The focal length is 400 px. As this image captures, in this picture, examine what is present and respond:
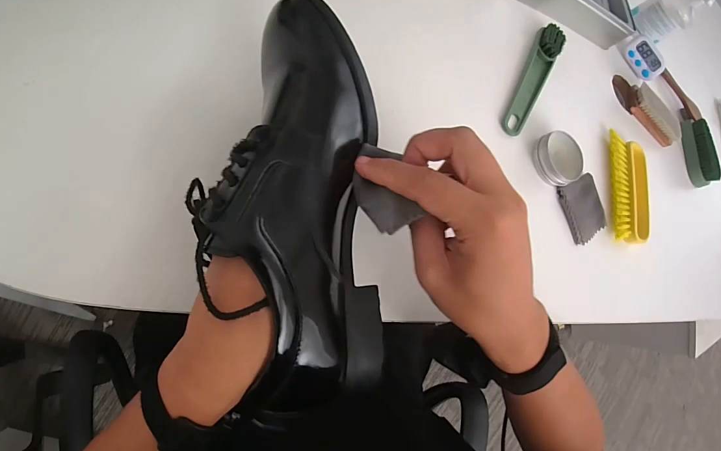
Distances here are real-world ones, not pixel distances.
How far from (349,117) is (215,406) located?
0.628 feet

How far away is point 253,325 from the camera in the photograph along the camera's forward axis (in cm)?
20.5

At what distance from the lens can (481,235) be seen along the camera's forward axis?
0.653ft

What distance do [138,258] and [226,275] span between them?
110 mm

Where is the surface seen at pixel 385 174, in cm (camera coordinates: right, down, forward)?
(1.4, -2.9, 22.6)

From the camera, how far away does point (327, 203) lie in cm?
23.3

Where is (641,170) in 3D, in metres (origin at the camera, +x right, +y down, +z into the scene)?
(0.371, -0.085, 0.427)

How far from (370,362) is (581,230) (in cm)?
29.4

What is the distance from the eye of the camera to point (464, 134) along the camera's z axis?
218 millimetres

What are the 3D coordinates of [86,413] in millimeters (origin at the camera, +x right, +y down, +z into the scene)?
(-306, 203, 331)

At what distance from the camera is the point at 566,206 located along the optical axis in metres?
0.396

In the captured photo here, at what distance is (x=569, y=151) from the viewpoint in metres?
0.389

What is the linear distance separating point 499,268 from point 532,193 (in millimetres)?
226

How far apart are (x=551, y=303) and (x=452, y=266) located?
228 mm

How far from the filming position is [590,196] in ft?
1.322

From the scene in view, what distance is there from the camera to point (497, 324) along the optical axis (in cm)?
22.4

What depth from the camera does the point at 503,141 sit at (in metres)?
0.394
